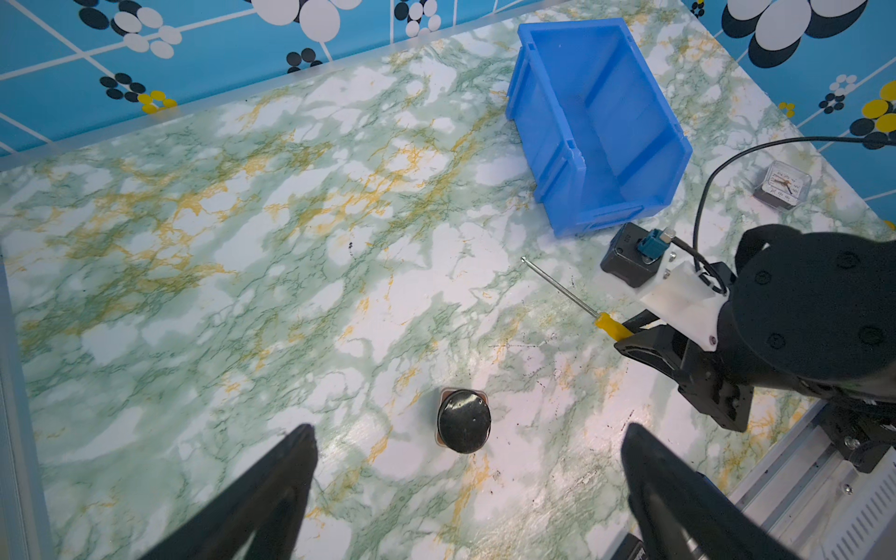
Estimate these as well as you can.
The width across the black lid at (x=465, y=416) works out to 4 centimeters.
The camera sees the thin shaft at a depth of 42 centimeters.
